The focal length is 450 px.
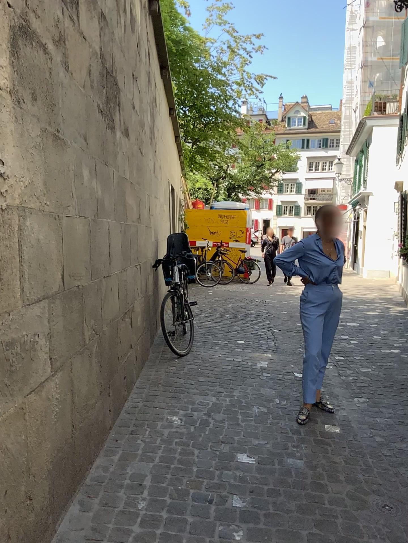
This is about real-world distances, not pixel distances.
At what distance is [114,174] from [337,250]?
5.77ft

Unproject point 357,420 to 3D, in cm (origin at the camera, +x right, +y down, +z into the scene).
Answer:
(112, 111, 334)

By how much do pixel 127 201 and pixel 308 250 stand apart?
58.0 inches

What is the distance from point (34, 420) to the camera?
5.63 ft

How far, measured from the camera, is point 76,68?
2.32m

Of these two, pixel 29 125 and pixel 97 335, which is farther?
pixel 97 335

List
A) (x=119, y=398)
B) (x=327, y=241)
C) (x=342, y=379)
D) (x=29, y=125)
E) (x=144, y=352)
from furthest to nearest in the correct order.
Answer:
(x=144, y=352), (x=342, y=379), (x=327, y=241), (x=119, y=398), (x=29, y=125)

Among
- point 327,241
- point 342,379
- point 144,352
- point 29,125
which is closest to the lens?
point 29,125

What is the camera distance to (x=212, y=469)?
2508mm

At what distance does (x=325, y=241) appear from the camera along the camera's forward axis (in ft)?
11.2

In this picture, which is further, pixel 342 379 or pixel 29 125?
pixel 342 379

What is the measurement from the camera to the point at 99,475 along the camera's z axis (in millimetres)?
2383

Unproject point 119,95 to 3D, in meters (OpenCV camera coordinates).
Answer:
(-0.63, -1.29, 3.34)

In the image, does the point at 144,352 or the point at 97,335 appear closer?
the point at 97,335

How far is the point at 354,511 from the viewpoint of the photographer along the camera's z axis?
7.24 feet

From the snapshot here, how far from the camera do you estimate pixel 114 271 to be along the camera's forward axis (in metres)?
3.11

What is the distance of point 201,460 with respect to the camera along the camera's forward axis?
260 centimetres

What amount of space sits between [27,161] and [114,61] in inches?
75.6

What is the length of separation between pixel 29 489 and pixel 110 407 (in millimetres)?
1296

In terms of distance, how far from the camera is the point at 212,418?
3191mm

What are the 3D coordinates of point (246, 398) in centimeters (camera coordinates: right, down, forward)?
(33, 103, 361)

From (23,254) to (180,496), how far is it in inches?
56.3

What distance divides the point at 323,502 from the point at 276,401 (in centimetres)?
136
